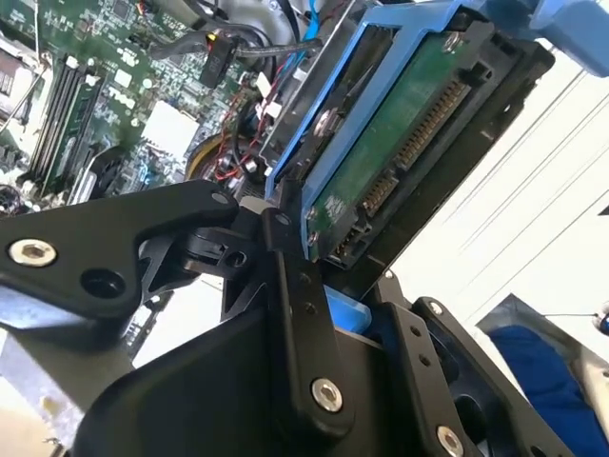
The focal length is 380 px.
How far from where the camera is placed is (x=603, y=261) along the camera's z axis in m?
0.52

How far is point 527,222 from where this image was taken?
45.2cm

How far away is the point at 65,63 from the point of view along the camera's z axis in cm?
36.5

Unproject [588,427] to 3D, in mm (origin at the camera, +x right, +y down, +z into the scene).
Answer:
(584, 410, 764)

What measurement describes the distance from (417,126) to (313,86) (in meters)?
0.17

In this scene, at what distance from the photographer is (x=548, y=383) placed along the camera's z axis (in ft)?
2.64

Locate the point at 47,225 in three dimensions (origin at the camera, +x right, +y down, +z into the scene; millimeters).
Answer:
(-49, 0, 72)

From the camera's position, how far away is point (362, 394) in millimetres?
80

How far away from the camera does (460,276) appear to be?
1.615 feet

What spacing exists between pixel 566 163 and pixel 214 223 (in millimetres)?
442

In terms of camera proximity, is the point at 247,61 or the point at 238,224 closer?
the point at 238,224

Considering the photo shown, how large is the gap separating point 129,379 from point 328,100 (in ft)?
0.46

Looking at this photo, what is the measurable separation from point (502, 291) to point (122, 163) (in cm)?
51.0

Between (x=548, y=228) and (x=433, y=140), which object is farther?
(x=548, y=228)

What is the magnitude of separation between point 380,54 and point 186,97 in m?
0.29

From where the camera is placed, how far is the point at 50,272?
6.4 cm

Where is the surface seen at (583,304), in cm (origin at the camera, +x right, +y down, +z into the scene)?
(46.4, 12.8, 61.6)

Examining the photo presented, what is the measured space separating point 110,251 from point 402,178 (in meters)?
0.07

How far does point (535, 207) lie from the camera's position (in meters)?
0.44

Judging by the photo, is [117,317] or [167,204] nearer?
[117,317]

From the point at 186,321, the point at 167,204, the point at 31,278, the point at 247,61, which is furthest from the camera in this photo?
the point at 186,321

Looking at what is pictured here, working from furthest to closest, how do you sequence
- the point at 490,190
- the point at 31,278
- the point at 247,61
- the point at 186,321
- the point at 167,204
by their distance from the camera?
1. the point at 186,321
2. the point at 490,190
3. the point at 247,61
4. the point at 167,204
5. the point at 31,278

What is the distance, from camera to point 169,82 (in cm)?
37.2
